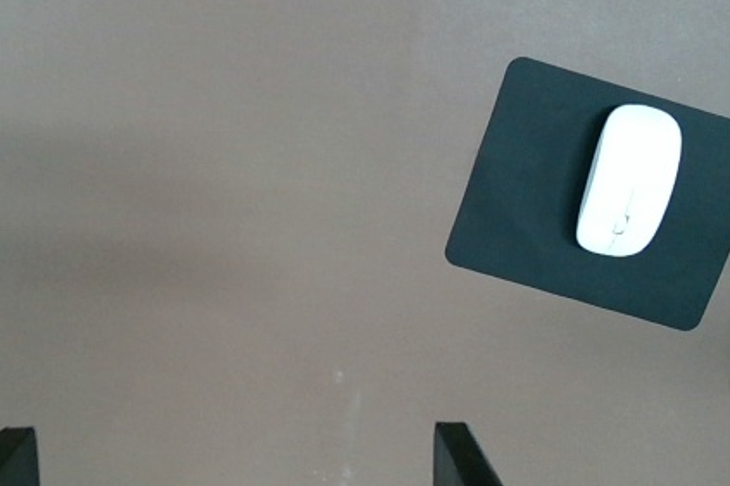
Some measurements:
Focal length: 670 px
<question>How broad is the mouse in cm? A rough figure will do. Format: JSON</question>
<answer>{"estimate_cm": 6}</answer>
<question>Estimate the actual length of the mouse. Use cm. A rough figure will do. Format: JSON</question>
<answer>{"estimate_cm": 11}</answer>
